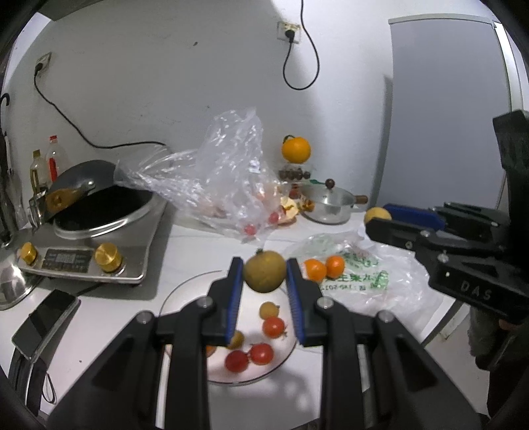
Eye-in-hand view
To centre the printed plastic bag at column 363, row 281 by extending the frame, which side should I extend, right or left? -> Right.
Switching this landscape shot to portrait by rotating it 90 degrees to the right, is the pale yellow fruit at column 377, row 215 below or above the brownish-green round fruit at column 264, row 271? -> Below.
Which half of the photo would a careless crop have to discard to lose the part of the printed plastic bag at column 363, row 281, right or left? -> Right.
